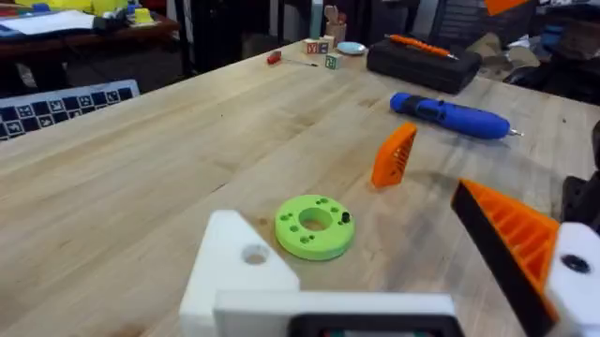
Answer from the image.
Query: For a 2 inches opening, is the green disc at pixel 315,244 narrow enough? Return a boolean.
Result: false
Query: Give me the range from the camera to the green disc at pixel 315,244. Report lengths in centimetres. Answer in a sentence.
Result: The green disc at pixel 315,244 appears at a camera distance of 35.3 centimetres.
